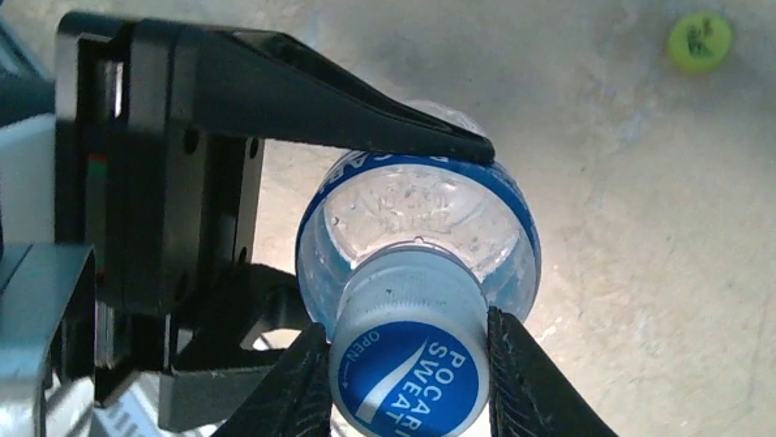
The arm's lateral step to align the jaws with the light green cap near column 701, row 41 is 15.2 cm to the right.
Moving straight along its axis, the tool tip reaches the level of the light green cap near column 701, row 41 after 20.2 cm.
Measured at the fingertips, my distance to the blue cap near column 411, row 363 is 2.2 cm.
